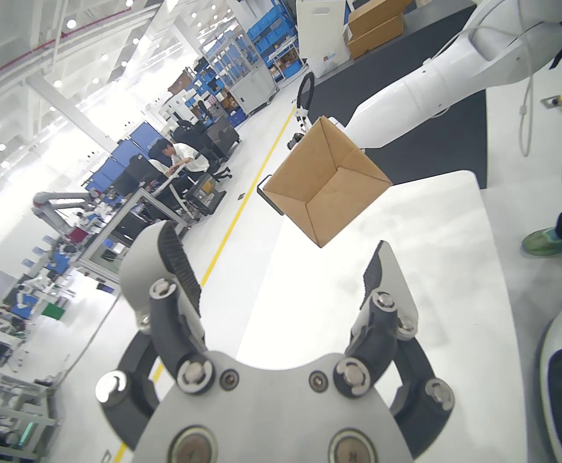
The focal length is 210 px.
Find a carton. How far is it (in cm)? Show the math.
Pixel: (326, 188)
Endpoints: (291, 220), (358, 148)
Size in the image = sqrt((358 - 291)^2 + (220 - 148)^2) = 98 px
Actual size: about 8.5 cm
Distance from the camera = focal length * actual size / size in the image = 210 * 8.5 / 98 = 18.2 cm
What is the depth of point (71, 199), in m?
2.668
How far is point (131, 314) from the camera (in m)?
2.742
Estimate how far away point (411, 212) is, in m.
0.544
